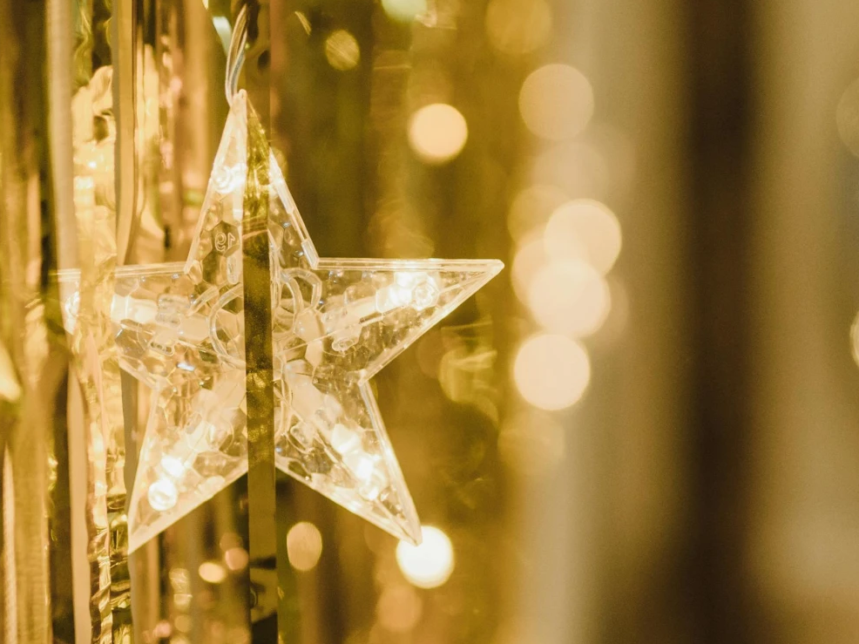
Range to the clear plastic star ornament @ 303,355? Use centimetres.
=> 33.0
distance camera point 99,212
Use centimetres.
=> 32.0
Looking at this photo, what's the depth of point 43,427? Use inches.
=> 12.4
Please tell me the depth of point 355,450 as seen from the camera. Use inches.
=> 13.2
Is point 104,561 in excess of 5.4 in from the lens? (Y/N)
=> Y.
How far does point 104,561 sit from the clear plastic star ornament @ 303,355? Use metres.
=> 0.070
